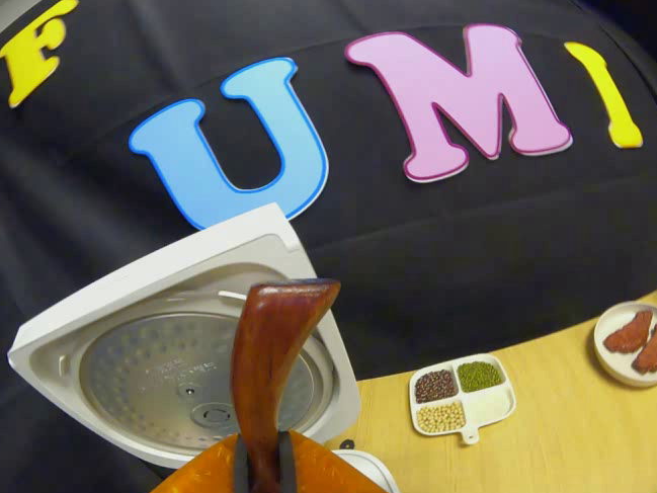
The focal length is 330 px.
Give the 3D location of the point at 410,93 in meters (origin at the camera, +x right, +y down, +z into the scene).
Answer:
(0.149, -0.289, 0.474)

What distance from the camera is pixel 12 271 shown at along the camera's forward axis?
1.387 feet

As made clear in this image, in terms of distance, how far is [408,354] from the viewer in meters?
0.628

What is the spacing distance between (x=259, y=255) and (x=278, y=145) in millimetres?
396

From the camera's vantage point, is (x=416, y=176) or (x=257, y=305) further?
(x=416, y=176)

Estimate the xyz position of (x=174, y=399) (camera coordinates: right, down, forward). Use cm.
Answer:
(-11.1, 12.8, 19.7)

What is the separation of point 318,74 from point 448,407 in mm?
622

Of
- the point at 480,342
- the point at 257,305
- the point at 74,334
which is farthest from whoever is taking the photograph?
the point at 480,342

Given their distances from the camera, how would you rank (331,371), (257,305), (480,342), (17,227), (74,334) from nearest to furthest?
(257,305)
(74,334)
(331,371)
(17,227)
(480,342)

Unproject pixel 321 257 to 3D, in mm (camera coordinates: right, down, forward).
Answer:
(-12, 22, 566)

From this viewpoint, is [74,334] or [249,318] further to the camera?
[74,334]

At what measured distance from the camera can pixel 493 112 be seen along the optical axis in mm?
473

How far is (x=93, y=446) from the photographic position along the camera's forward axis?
0.516 metres

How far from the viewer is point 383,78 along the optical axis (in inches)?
18.39

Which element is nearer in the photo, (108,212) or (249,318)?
(249,318)

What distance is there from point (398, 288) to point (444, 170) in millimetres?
251

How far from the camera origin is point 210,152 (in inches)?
19.32

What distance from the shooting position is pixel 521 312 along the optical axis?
0.586 meters

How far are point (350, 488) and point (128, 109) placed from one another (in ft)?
2.042

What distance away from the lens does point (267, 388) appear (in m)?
0.097

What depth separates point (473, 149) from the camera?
0.503 meters

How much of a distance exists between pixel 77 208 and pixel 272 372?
1.890 ft

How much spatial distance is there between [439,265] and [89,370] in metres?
0.547
